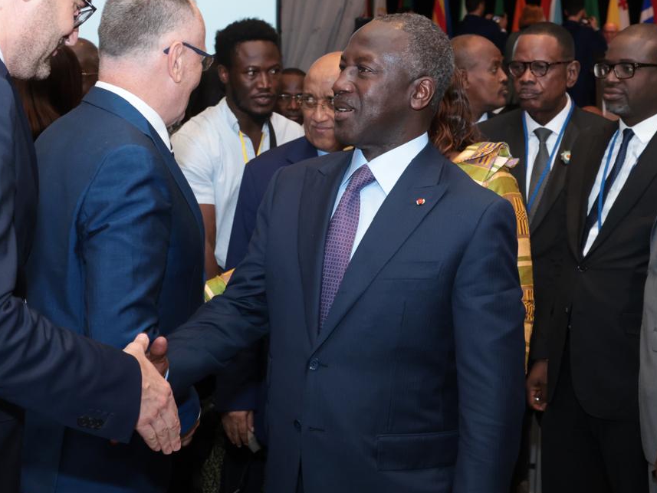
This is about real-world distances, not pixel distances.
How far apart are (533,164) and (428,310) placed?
71.0 inches

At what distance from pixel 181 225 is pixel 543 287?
152cm

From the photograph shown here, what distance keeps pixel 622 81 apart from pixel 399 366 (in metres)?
1.61

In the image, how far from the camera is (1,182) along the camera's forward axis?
5.46 feet

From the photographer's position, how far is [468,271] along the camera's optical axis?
6.60 ft

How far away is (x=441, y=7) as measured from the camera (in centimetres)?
1122

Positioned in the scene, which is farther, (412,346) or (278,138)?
(278,138)

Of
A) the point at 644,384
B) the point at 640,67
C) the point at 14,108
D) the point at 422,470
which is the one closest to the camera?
the point at 14,108

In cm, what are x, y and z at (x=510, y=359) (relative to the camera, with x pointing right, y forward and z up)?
(34, 202, -21)

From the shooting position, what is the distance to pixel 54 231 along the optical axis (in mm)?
2159

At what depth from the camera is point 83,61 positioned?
4.20 m

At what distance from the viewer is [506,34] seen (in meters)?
9.81

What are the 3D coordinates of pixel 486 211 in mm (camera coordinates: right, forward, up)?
(299, 2035, 65)

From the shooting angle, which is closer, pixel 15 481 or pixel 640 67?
pixel 15 481

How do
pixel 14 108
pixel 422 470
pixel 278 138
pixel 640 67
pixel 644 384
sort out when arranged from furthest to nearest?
pixel 278 138, pixel 640 67, pixel 644 384, pixel 422 470, pixel 14 108

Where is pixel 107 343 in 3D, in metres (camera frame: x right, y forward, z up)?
(-0.42, 2.08, -0.18)

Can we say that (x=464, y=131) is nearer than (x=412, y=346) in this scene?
No

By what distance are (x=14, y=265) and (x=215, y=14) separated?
17.1 feet

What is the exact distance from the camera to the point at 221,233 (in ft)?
13.6

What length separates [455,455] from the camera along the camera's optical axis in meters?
2.09

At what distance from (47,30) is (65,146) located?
31 cm

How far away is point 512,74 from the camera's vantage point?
374 centimetres

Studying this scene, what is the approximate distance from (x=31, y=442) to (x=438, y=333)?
0.87 m
